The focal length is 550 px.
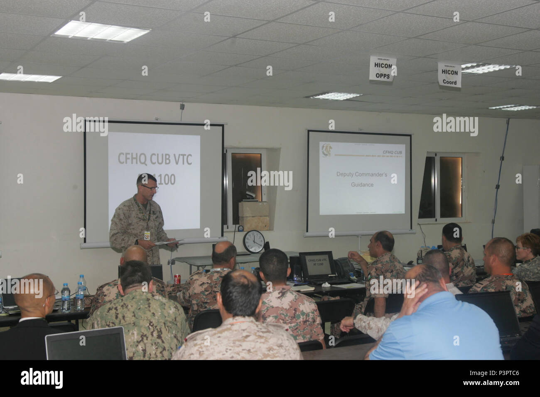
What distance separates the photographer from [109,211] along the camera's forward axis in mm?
7297

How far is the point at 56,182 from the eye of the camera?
709cm

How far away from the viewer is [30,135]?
6.89 m

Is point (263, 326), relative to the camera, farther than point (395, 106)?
No

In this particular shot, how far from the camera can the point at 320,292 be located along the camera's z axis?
5.23 metres

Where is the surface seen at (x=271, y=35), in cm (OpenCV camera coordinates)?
(1, -133, 447)

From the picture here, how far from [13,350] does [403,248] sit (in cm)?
786

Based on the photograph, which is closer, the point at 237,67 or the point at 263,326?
the point at 263,326

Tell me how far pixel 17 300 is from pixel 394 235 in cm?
749

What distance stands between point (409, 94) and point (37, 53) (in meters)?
4.58

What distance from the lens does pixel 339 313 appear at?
4086 millimetres

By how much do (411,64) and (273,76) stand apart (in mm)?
1505

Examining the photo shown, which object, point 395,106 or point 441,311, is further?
point 395,106

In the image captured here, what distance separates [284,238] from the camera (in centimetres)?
859

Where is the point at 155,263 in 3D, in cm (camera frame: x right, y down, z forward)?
(-130, 74, 626)

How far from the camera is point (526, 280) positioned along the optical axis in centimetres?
484

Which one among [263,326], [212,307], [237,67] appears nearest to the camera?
[263,326]

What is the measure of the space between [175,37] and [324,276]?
2827 millimetres

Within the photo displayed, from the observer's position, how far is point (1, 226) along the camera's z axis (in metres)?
6.78

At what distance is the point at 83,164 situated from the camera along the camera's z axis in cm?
725

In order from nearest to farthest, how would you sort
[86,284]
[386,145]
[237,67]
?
[237,67] < [86,284] < [386,145]

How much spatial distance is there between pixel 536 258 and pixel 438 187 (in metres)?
5.21

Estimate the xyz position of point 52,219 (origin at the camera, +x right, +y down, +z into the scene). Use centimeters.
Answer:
(-281, 27, 709)
